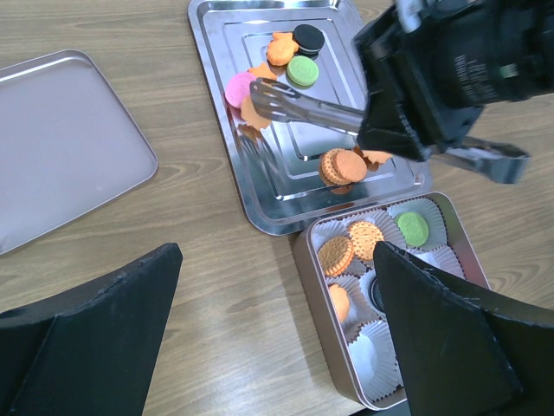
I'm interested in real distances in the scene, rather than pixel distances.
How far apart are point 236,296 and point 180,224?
98 millimetres

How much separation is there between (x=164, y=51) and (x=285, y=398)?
0.426m

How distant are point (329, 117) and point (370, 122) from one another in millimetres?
48

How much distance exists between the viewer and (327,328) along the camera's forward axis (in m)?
0.337

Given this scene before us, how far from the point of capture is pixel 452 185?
1.556ft

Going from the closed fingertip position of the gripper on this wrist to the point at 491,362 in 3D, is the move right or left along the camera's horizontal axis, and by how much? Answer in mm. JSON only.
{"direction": "right", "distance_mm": 45}

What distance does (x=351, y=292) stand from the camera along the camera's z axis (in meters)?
0.370

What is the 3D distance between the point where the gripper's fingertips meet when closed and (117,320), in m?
0.072

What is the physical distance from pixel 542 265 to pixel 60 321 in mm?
578

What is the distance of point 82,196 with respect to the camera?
13.65 inches

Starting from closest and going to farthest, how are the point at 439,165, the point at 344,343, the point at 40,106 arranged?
1. the point at 344,343
2. the point at 40,106
3. the point at 439,165

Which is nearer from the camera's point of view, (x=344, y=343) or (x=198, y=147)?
(x=344, y=343)

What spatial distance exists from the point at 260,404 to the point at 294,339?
0.070 meters

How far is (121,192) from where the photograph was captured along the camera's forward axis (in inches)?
13.85

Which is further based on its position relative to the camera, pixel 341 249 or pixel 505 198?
pixel 505 198

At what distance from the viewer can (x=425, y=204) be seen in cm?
41.8

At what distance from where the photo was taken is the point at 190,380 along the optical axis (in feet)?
1.060

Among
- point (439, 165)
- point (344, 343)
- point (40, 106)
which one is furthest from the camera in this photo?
point (439, 165)

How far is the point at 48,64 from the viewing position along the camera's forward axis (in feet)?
1.238

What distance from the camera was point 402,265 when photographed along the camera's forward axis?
11.6 cm

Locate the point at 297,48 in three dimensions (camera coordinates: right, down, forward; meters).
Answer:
(0.024, -0.223, 0.465)

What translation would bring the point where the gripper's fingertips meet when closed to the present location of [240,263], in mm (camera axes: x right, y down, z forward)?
(-41, 40, 219)

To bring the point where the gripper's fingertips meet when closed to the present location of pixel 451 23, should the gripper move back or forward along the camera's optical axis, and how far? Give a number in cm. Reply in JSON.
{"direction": "forward", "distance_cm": 4.1}

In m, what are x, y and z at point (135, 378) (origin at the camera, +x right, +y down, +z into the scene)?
(-0.045, 0.052, 0.105)

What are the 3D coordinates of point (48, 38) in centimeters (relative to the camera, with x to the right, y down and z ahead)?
(-26.9, -20.0, 38.9)

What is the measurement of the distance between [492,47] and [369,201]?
27.0 centimetres

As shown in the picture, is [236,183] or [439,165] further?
[439,165]
